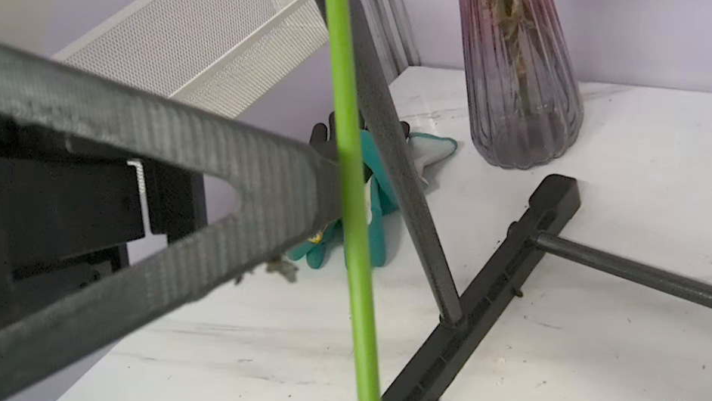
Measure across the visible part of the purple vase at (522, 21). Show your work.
Real size ≈ 7.6 cm
Endpoints: (462, 34), (556, 14)
Size in the image = √((556 − 462)² + (34 − 14)²) = 96 px
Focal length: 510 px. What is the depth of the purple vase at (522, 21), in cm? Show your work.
Distance = focal length × real size / size in the image = 510 × 7.6 / 96 = 40.4 cm
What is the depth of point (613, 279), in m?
0.366
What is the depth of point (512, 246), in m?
0.393
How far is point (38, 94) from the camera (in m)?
0.077
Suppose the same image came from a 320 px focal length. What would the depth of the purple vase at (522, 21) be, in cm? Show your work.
Distance = focal length × real size / size in the image = 320 × 7.6 / 96 = 25.3 cm
